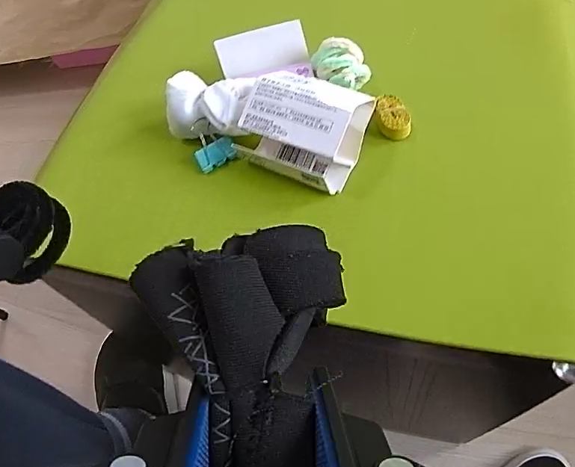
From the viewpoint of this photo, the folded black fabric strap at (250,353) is 108 mm away.
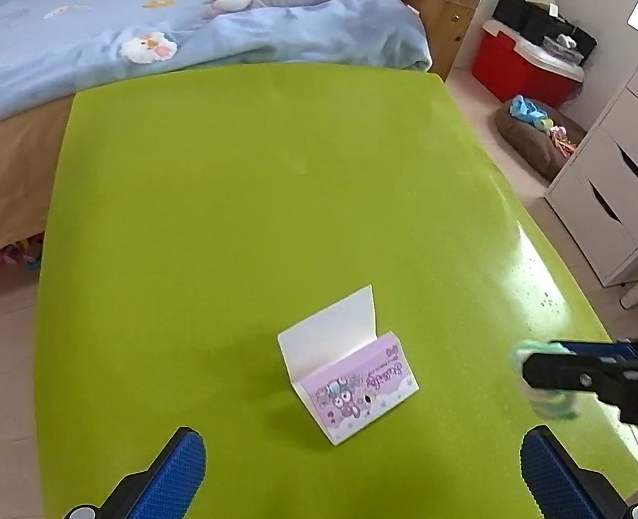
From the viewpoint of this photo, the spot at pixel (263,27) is 474 mm away.
